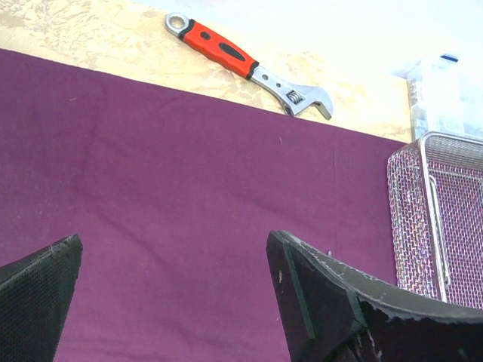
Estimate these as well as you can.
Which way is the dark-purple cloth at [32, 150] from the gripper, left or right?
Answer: The dark-purple cloth at [32, 150]? left.
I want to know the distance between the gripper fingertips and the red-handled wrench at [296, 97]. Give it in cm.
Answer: Estimated at 34.2 cm.
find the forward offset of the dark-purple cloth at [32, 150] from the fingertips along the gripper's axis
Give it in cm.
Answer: 17.4 cm from the fingertips.
